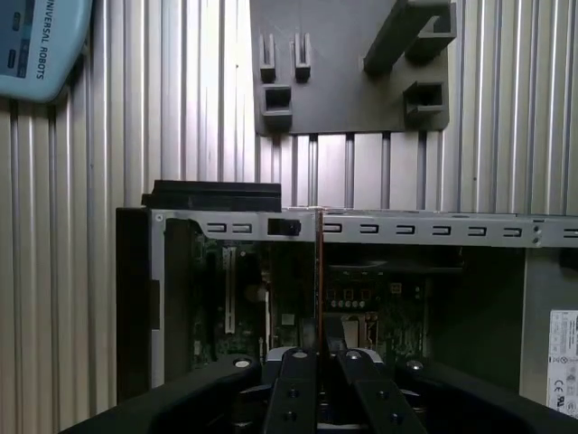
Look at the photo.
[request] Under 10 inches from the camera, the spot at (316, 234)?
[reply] Yes
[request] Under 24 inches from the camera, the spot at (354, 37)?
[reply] Yes
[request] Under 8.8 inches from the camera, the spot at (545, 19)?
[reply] No
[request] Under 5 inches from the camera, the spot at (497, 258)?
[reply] No
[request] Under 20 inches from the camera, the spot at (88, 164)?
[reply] Yes
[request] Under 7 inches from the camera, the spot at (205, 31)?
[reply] No
